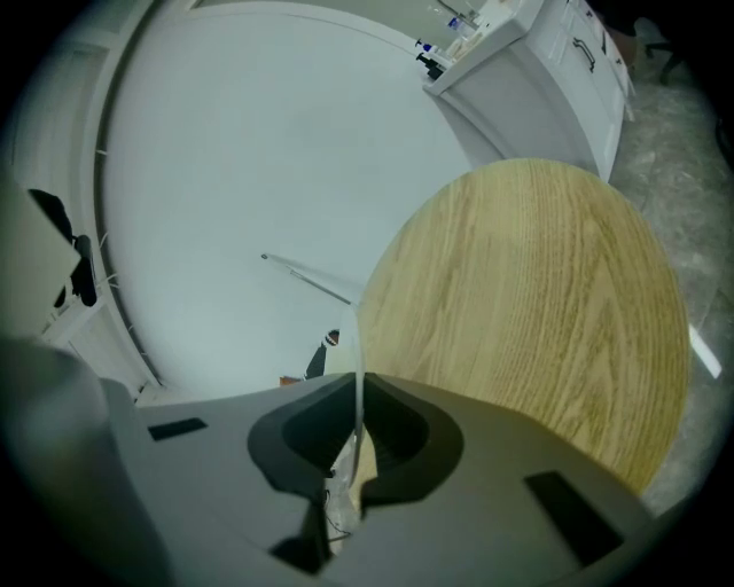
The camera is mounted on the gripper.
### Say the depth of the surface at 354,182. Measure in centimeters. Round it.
66 centimeters

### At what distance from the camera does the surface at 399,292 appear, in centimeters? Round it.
33 centimeters

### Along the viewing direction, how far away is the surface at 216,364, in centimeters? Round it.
127 centimeters

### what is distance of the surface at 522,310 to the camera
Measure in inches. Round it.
4 inches

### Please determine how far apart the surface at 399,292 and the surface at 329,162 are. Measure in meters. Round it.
0.63 meters

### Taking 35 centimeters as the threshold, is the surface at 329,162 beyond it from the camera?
Yes

